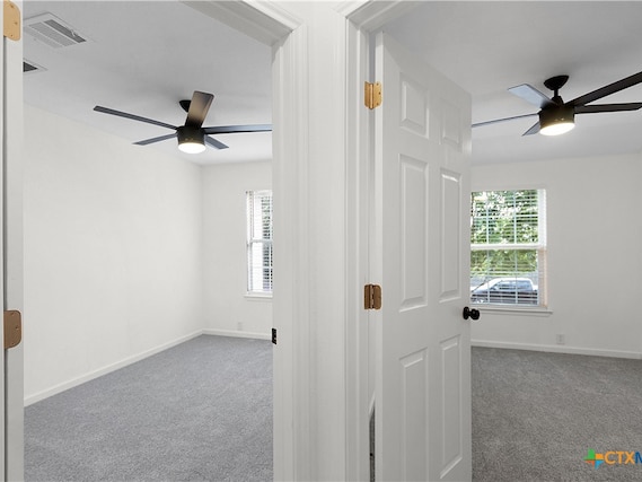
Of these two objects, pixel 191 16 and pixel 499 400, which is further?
pixel 499 400

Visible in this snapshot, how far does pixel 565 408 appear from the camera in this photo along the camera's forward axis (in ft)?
10.4

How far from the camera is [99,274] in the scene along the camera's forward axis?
13.2 ft

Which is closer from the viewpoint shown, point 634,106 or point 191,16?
point 191,16

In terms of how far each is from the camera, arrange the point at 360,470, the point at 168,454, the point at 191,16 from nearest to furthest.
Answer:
the point at 360,470 < the point at 191,16 < the point at 168,454

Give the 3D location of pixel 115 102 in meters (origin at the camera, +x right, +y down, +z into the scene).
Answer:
(-1.66, -1.12, 3.25)

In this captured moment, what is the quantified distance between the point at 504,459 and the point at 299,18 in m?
2.57

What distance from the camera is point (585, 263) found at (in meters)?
4.82

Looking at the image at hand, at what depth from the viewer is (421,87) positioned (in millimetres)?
1693

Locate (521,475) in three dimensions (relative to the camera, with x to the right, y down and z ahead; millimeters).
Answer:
(1105, 1291, 2220)

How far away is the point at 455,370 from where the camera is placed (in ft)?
6.26

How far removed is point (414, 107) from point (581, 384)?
136 inches

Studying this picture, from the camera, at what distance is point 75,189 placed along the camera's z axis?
148 inches

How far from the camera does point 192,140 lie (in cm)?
314

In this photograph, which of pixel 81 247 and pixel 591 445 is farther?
pixel 81 247

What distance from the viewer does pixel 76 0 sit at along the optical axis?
193 centimetres

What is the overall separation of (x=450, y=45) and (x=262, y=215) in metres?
3.71

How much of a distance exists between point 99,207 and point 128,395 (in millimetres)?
1861

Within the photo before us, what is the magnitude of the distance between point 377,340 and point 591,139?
3949 millimetres

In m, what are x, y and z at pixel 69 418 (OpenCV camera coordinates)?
(-1.87, 1.31, 2.98)

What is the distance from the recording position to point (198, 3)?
130 cm

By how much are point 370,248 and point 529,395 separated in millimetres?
2752

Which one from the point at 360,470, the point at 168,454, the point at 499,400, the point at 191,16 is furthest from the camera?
the point at 499,400
